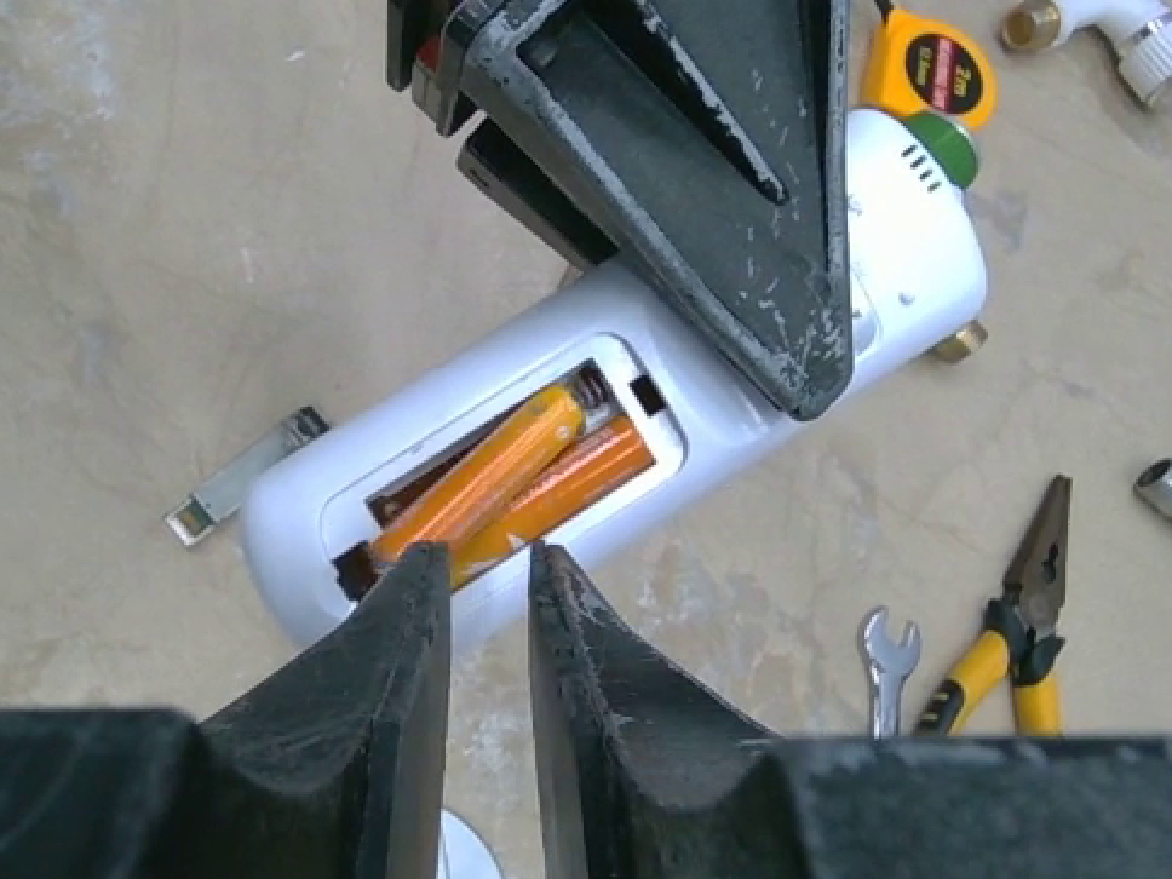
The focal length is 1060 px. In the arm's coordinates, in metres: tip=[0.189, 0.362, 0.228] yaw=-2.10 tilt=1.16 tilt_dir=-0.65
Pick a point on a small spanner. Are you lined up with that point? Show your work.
Small spanner: pixel (894, 657)
Spot straight below the gripper: (326, 665)
Error right in the picture ~ 0.208 m
Error up in the picture ~ 0.006 m
Picture right, in the arm's axes = (cos(yaw), sin(yaw)) = (cos(-2.10), sin(-2.10)) = (-0.505, -0.863)
Picture up, in the arm's axes = (-sin(yaw), cos(yaw)) = (0.863, -0.505)
Move = error right * picture right + error up * picture up = 0.208 * (-0.505, -0.863) + 0.006 * (0.863, -0.505) = (-0.100, -0.183) m
Goal = tip + move = (0.189, 0.362) + (-0.100, -0.183) = (0.089, 0.179) m
Length of the move = sqrt((-0.100)**2 + (-0.183)**2) = 0.209 m
Lined up (within 0.02 m)? 0.209 >= 0.02, so no
